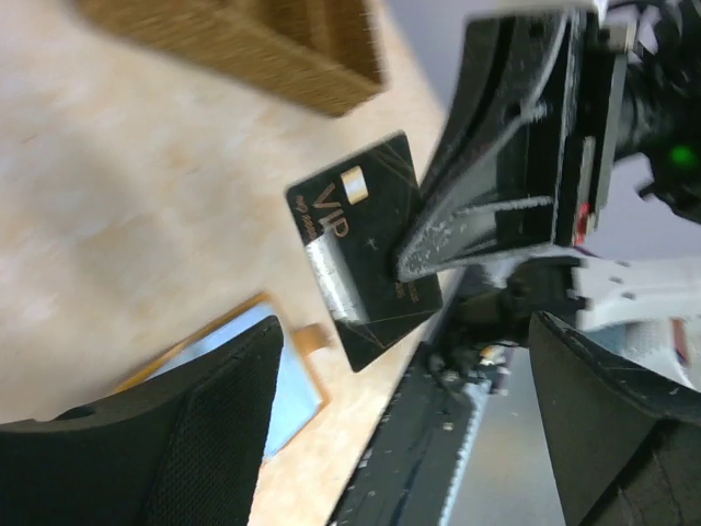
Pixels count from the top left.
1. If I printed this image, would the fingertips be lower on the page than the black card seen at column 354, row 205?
yes
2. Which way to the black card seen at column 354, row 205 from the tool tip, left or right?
left
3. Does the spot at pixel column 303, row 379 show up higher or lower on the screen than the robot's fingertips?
lower
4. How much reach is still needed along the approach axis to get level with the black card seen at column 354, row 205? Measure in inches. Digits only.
1.9
